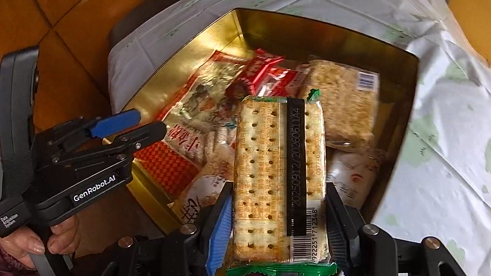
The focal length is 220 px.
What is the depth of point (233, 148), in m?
0.199
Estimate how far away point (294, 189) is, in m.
0.103
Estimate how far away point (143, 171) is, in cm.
22.2
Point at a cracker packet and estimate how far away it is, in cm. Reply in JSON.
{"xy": [278, 228], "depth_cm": 9.7}
